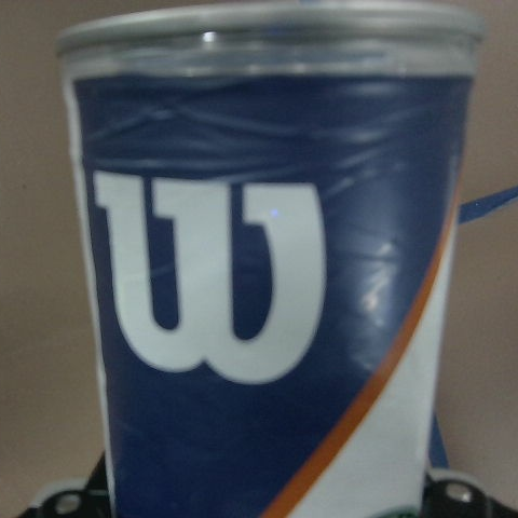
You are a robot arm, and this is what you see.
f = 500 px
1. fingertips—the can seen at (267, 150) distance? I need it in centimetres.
Around 9.7 cm to the can seen at (267, 150).
